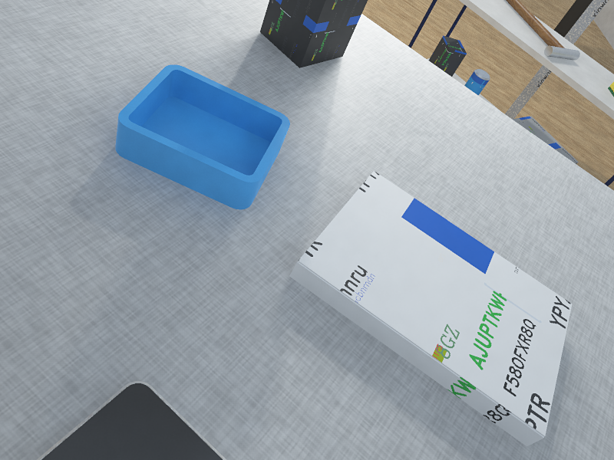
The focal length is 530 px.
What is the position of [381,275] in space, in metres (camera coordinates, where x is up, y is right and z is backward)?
(-0.034, 0.055, -0.389)

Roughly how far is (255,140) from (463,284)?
21.2 centimetres

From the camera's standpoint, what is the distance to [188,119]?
0.449m

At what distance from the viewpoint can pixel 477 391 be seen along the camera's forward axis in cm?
35.4

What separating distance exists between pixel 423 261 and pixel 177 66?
0.260 meters

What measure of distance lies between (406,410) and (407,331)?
0.170 feet

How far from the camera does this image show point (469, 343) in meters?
0.376

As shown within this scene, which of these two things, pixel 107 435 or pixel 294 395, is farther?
pixel 294 395

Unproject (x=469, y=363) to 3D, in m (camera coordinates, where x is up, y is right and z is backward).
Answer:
(-0.093, 0.113, -0.365)

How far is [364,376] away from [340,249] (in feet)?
0.306

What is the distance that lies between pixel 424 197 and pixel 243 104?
0.188 m

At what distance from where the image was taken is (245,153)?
17.57 inches

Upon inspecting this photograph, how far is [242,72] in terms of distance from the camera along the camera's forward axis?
20.68 inches

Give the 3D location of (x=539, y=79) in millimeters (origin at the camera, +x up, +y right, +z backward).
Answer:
(640, 988, -2230)

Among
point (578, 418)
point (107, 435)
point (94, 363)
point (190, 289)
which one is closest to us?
point (107, 435)

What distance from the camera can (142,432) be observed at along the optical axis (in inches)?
10.85

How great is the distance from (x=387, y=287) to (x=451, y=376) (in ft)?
0.246

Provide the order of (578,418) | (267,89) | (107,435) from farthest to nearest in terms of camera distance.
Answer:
1. (267,89)
2. (578,418)
3. (107,435)

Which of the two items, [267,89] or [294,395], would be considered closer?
[294,395]

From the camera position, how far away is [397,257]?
1.334 ft

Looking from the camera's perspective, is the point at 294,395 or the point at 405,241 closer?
the point at 294,395

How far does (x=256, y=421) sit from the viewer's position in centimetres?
30.8

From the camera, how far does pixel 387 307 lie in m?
0.372
